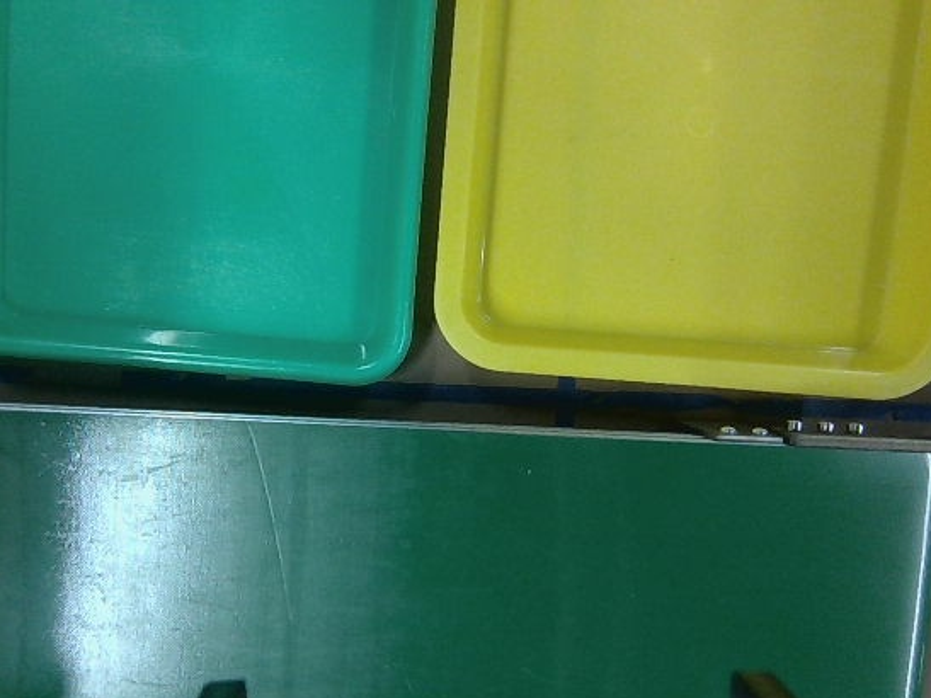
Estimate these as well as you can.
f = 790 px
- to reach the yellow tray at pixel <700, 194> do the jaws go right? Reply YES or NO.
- YES
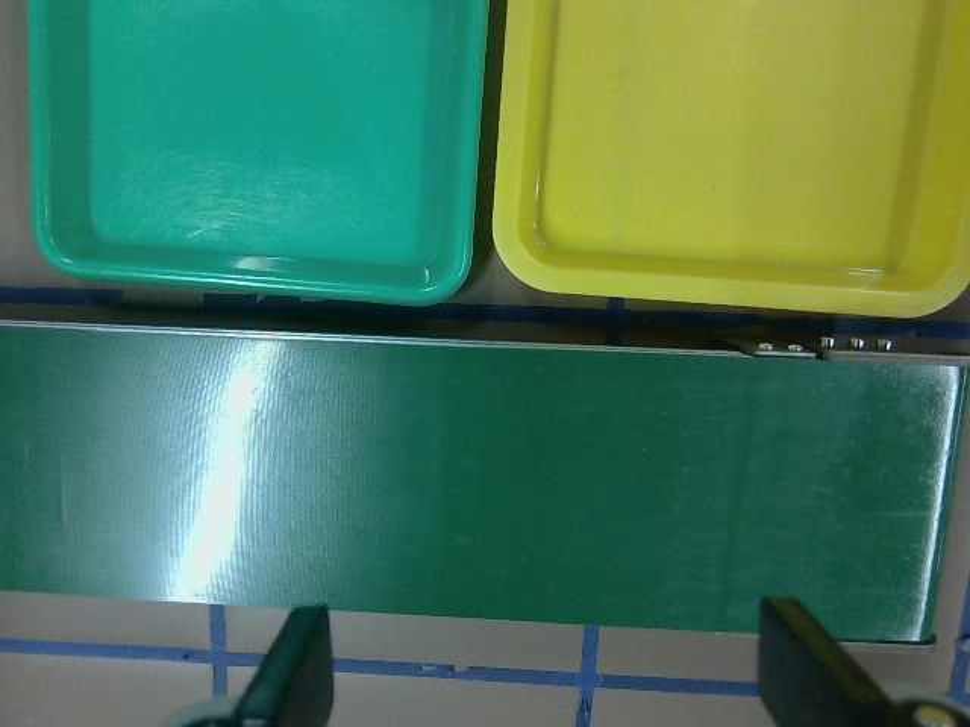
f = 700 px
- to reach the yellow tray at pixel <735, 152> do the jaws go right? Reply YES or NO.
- YES
